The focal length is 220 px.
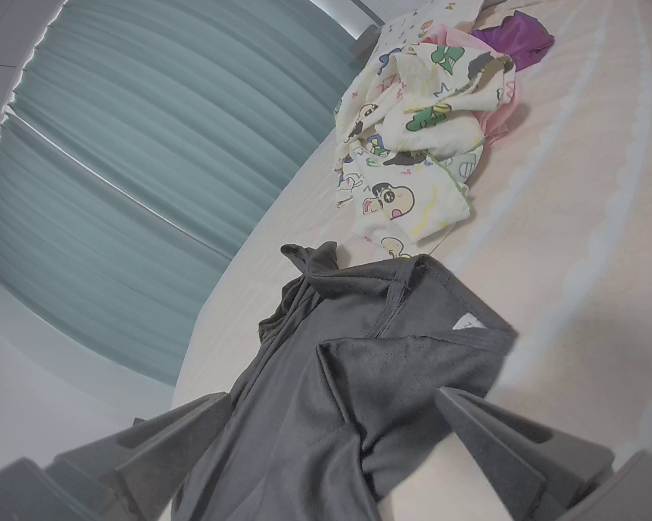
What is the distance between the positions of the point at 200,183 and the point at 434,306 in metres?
1.522

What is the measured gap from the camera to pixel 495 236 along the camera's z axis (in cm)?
13.2

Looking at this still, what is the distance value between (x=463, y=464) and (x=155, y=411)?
8.363 feet

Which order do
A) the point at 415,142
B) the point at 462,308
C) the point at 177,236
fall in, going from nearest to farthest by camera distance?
the point at 462,308 < the point at 415,142 < the point at 177,236

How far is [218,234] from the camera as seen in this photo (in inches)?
56.52

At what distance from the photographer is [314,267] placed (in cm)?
21.1

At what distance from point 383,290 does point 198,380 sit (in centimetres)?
59.5

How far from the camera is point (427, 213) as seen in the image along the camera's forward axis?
0.160 m

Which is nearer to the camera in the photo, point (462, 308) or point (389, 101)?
point (462, 308)

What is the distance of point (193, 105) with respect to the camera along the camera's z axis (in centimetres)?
107.7

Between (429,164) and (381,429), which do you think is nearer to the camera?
(381,429)

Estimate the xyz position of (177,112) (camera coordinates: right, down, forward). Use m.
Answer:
(-0.881, -0.911, 1.066)

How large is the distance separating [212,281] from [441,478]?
1743 mm

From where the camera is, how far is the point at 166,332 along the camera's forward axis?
1.635 m

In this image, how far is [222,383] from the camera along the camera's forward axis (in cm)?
35.4

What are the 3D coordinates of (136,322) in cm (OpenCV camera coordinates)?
(-163.1, 49.5, 151.0)

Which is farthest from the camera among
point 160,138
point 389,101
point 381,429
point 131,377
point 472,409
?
point 131,377

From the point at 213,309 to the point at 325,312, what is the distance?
31.06 inches

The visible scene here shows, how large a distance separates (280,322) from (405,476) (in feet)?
0.644

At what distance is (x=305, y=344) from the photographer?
0.706 ft

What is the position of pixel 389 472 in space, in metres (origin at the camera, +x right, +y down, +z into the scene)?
(0.035, 0.116, 0.088)

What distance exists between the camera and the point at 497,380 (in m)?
0.086

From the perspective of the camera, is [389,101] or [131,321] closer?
[389,101]
